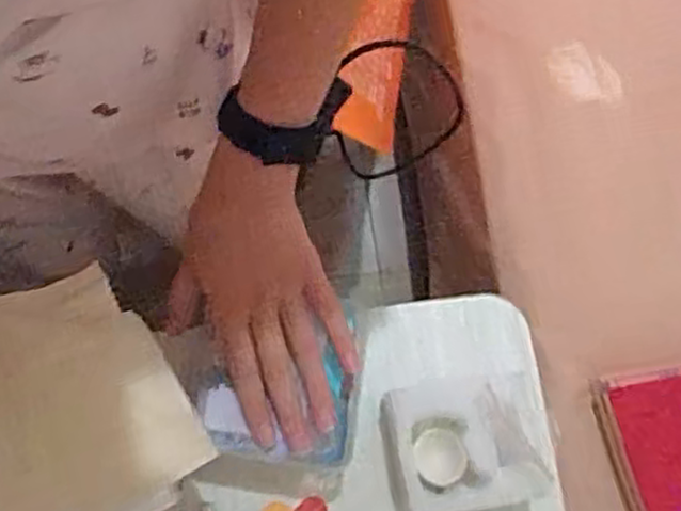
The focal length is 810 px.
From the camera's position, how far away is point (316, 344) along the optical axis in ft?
1.754

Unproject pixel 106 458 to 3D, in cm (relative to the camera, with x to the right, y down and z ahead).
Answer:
(-12.9, 10.9, 45.7)

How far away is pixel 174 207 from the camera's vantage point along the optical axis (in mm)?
687

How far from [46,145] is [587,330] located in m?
0.620

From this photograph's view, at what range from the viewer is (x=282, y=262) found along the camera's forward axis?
516 millimetres

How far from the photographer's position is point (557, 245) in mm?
914

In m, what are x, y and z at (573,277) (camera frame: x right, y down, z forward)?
(0.249, 0.019, 0.908)

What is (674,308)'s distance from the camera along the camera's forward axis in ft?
2.961

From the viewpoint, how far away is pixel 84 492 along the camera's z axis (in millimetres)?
450

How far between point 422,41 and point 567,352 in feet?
1.297

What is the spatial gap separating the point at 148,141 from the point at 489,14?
0.548 meters

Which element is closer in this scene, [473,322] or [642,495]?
[473,322]

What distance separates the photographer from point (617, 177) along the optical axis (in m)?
0.917

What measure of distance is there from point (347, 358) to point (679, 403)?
503 mm

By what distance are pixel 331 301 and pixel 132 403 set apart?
0.141 m

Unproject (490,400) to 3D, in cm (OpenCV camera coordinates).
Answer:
(9.8, 9.3, 56.6)

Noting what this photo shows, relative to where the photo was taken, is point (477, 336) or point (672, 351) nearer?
point (477, 336)

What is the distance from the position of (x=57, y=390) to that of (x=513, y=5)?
0.710 metres

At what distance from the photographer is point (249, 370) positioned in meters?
0.524

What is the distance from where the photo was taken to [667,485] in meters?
0.869

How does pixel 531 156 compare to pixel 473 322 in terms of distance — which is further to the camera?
pixel 531 156
